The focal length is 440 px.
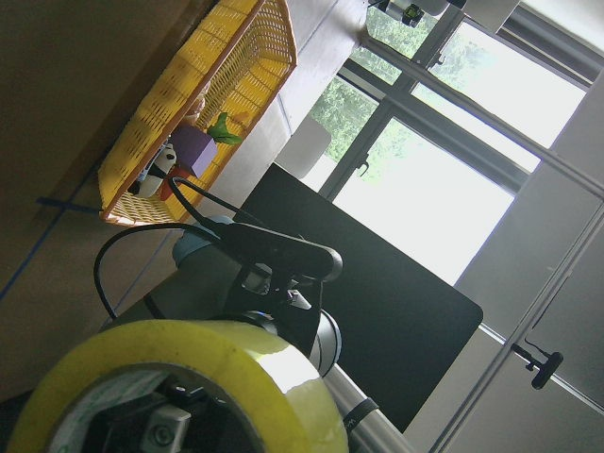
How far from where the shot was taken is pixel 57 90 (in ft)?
1.510

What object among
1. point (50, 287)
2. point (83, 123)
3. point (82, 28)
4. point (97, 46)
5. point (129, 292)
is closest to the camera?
point (82, 28)

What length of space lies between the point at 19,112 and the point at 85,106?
87 millimetres

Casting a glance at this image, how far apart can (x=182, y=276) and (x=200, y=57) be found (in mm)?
320

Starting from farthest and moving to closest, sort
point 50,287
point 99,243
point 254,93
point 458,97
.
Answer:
point 458,97 > point 254,93 > point 99,243 > point 50,287

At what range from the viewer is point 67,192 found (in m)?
0.585

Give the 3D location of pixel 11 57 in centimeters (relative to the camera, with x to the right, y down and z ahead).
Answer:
(-26.0, -15.4, 39.0)

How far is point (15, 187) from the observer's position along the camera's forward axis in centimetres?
49.6

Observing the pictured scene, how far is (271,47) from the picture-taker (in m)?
0.793

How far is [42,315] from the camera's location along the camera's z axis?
0.731 m

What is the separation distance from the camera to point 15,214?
1.716ft

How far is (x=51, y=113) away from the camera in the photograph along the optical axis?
47.4cm

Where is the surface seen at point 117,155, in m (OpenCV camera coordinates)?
(-0.252, -0.101, 0.599)

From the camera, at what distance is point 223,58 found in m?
0.576

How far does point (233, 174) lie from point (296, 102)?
0.283 m

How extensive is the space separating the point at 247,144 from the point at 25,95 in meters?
0.695

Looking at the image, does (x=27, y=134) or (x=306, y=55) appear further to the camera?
(x=306, y=55)

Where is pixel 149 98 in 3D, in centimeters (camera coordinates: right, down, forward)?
(-20.9, -17.9, 60.0)

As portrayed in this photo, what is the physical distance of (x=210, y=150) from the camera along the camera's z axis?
29.26 inches

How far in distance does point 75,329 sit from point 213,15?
0.666m

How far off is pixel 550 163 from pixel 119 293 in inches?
49.36

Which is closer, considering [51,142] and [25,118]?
[25,118]

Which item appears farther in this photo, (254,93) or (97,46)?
(254,93)
